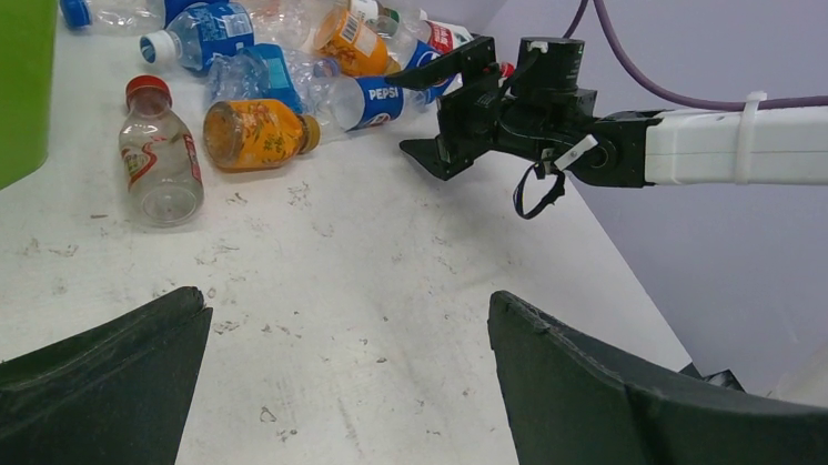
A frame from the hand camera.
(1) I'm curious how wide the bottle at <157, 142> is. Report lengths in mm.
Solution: 57
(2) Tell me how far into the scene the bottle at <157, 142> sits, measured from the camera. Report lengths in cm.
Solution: 39.9
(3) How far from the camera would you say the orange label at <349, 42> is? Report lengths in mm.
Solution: 603
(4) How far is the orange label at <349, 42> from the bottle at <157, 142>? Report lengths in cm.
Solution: 30.7
